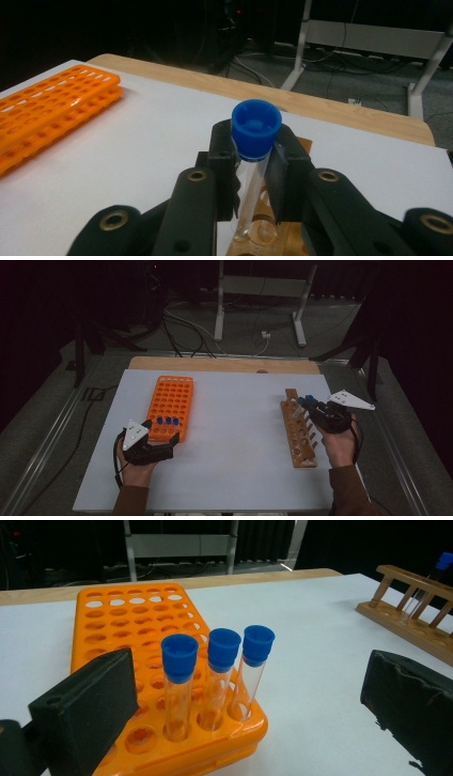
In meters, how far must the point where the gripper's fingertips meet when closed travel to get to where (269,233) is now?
0.08

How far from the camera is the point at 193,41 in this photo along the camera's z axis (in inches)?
61.72

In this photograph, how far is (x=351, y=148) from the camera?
330 mm

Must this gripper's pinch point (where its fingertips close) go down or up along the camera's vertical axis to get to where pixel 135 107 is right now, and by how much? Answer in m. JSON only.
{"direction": "up", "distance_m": 0.045}

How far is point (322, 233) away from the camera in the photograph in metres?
0.07

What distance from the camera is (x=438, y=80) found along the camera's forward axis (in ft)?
5.24

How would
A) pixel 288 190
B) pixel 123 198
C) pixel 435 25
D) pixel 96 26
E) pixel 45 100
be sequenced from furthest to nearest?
pixel 435 25, pixel 96 26, pixel 45 100, pixel 123 198, pixel 288 190

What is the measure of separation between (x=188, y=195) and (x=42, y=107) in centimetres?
41.4

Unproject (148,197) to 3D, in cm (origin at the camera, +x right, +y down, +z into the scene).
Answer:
(-9.6, 8.5, 28.6)

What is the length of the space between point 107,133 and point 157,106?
9.9cm

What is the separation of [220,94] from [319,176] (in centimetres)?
42.8

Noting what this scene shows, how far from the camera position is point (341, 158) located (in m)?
0.32

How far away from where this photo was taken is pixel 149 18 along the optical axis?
1513 millimetres

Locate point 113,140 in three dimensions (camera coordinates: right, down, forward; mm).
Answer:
(-179, 20, 366)

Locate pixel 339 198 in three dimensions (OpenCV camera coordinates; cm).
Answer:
(2.9, 1.8, 6.0)

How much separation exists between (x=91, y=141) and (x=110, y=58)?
0.36 m

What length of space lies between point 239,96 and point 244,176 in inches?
15.61

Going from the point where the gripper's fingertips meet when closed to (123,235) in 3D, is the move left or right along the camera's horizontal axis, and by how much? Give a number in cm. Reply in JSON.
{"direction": "left", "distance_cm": 3.2}

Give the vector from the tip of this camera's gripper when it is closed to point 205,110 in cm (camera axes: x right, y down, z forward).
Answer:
(-4.5, -3.7, 30.3)

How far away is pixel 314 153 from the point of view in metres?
0.33

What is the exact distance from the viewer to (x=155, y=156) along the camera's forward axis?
33.6 cm

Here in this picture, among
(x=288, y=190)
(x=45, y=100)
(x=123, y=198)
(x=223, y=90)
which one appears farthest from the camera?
(x=223, y=90)

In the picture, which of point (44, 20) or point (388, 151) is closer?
point (388, 151)

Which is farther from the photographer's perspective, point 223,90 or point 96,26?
point 96,26

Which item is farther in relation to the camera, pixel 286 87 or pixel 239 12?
pixel 239 12

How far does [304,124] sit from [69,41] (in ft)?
4.30

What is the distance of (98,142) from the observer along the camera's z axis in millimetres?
363
